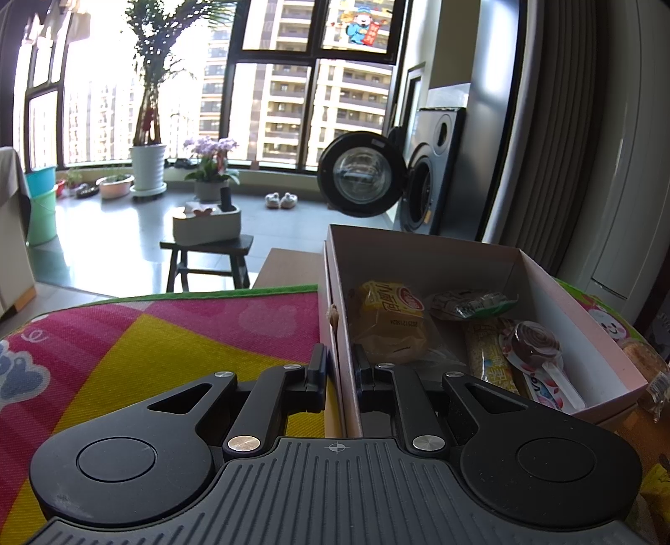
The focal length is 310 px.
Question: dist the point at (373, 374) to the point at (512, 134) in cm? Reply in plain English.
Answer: Approximately 87.6 cm.

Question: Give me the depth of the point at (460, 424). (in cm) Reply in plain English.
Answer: Maybe 6.9 cm.

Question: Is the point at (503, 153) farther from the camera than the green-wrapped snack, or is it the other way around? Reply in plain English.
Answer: The farther one is the point at (503, 153).

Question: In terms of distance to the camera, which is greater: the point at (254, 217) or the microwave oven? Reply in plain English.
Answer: No microwave oven in view, so I can't say.

